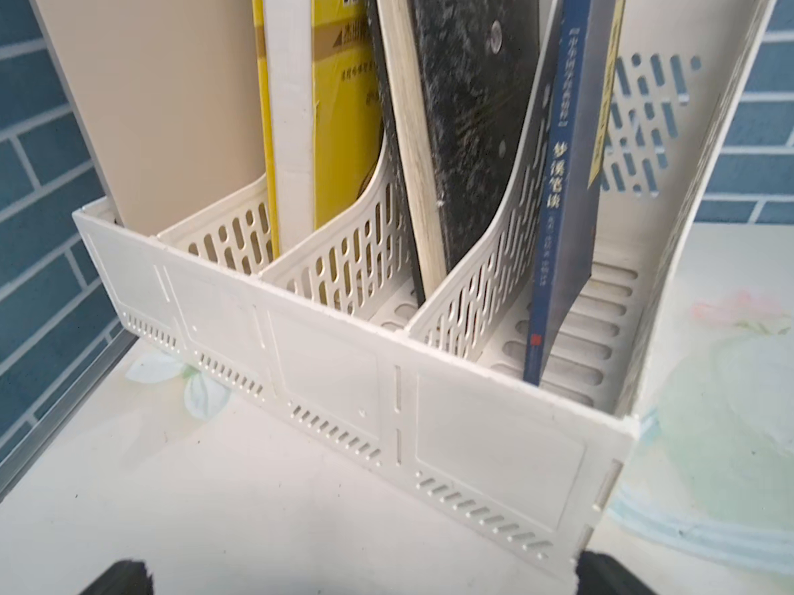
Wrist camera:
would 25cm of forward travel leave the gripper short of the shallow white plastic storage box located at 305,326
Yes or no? no
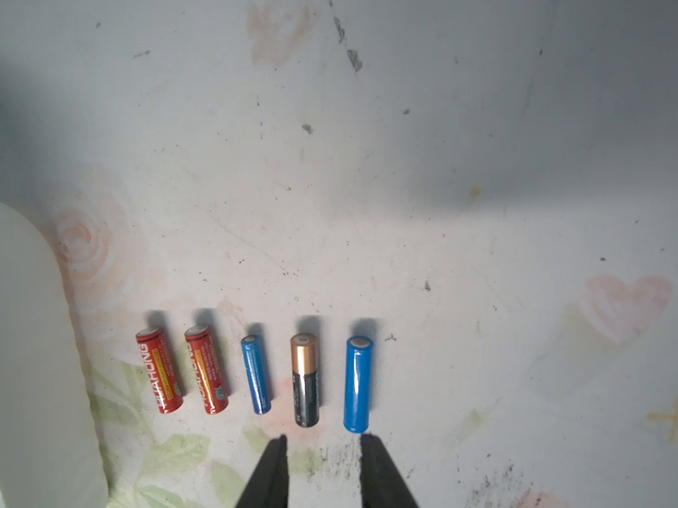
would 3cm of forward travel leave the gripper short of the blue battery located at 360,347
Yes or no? yes
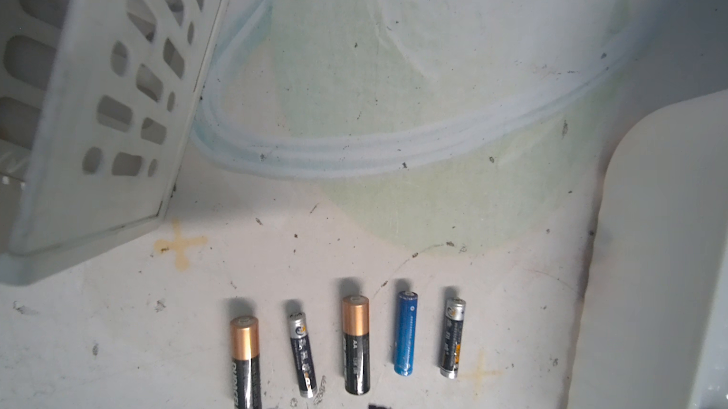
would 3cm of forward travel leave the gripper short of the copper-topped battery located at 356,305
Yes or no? yes
